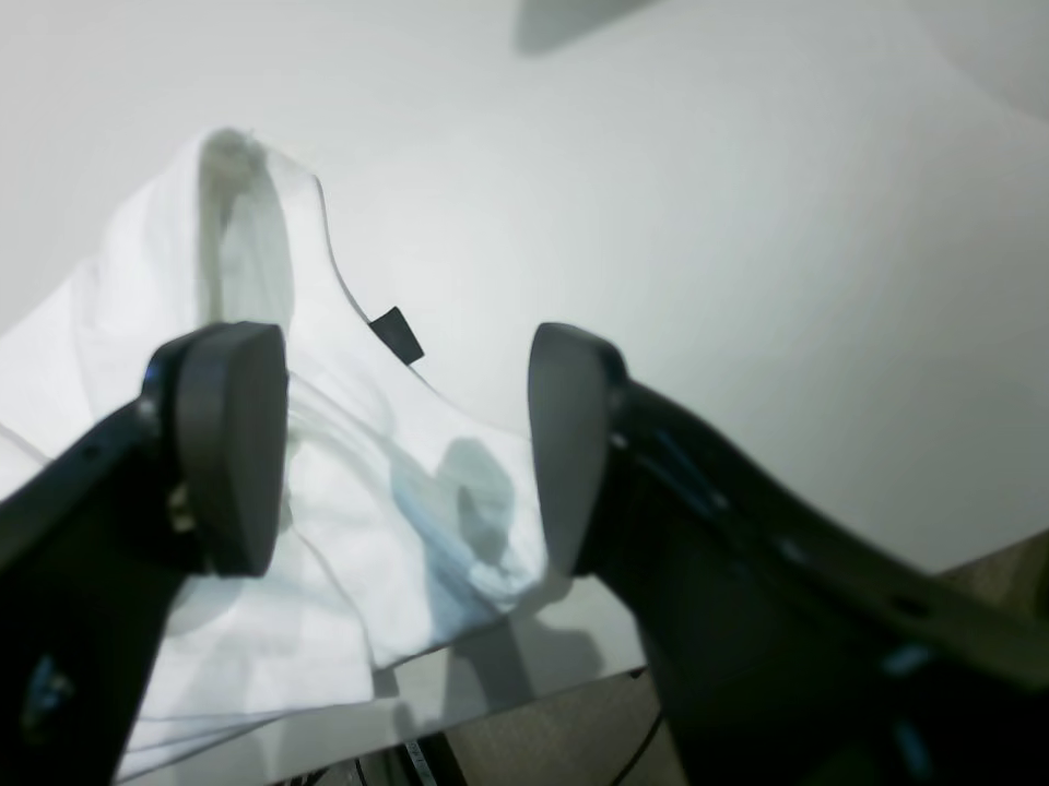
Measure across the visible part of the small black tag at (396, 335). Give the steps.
Real size: about 2.1 cm
Edges: (382, 314), (413, 360)
Size in the image = sqrt((413 - 382)^2 + (360 - 314)^2) = 55 px
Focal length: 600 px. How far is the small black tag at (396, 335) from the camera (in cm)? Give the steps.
Depth = focal length * real size / size in the image = 600 * 2.1 / 55 = 22.9 cm
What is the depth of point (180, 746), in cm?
21.6
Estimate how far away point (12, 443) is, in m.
0.240
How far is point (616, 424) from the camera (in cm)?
8.0
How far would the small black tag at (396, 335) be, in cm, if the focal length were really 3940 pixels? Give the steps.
Depth = focal length * real size / size in the image = 3940 * 2.1 / 55 = 150.4 cm
